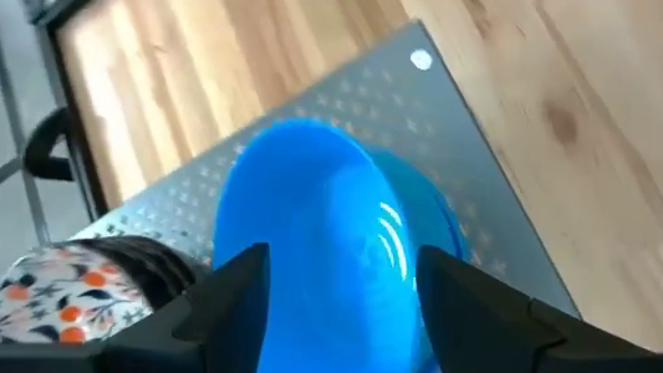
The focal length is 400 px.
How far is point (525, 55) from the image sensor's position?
0.356 metres

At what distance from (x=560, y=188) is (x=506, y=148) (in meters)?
0.053

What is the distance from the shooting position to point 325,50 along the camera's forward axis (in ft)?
1.389

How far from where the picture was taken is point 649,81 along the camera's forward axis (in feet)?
1.062

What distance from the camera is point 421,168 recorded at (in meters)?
0.245

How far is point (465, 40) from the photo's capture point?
375mm

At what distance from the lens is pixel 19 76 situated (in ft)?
5.588

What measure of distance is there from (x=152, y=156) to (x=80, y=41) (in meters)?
0.214

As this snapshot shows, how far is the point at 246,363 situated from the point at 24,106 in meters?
2.105

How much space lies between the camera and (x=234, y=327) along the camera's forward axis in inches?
2.73

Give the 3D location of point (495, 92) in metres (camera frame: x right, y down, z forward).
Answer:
(0.144, -0.083, 0.362)

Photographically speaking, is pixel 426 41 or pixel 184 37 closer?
pixel 426 41

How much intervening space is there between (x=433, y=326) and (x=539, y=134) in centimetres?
30.4

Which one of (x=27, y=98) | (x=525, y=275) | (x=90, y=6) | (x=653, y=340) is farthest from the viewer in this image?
(x=27, y=98)

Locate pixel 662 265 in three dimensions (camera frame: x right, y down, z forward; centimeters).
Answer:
(24.9, 6.0, 31.0)

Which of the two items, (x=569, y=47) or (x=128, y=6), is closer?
(x=569, y=47)

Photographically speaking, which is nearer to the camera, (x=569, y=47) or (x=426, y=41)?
(x=426, y=41)

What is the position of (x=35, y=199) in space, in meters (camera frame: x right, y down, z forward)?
(-1.234, 0.054, 1.610)

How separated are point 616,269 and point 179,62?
0.476 meters

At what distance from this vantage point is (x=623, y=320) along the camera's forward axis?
1.034 ft

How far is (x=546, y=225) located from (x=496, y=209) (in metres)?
0.144

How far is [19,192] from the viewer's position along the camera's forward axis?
166.1cm

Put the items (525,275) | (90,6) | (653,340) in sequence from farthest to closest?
(90,6) > (653,340) > (525,275)
